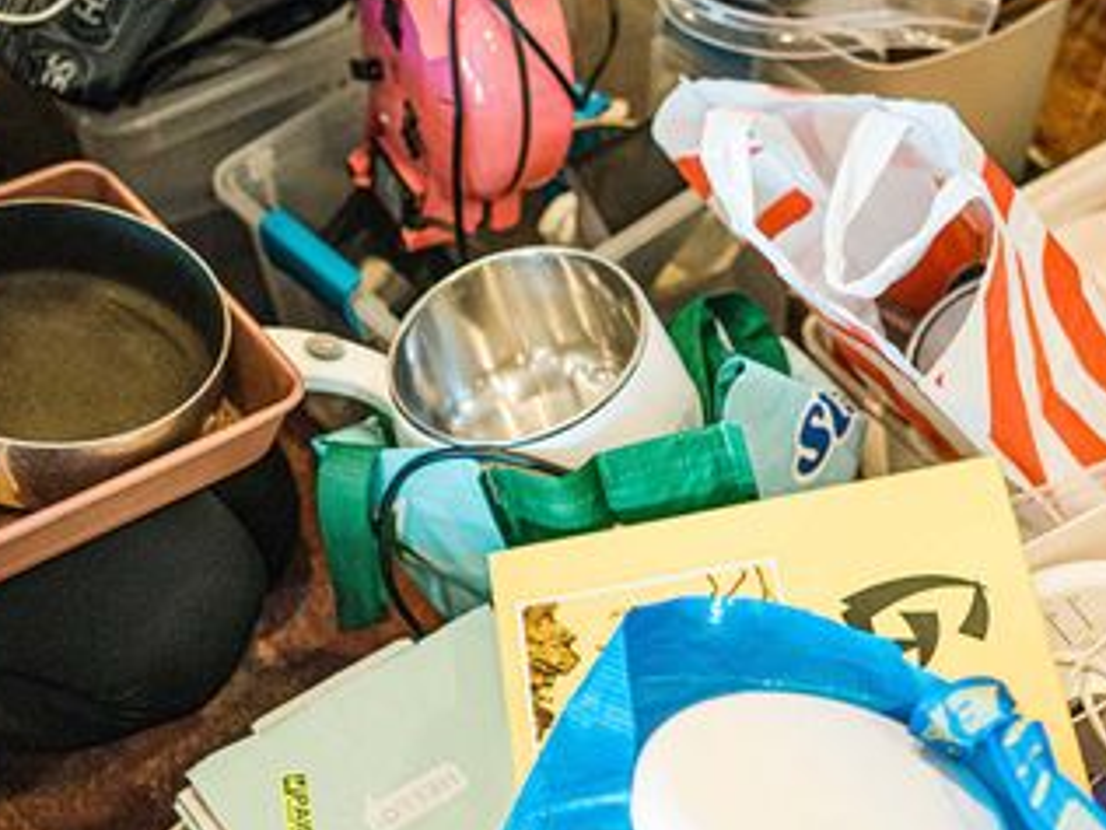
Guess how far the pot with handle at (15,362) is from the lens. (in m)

1.523m.

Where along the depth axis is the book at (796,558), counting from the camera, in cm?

140.2cm.

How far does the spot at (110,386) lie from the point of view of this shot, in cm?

152.9cm.

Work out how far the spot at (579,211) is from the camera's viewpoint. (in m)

1.783m.

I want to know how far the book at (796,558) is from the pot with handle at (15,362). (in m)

0.445m.

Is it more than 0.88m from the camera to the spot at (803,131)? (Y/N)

Y.

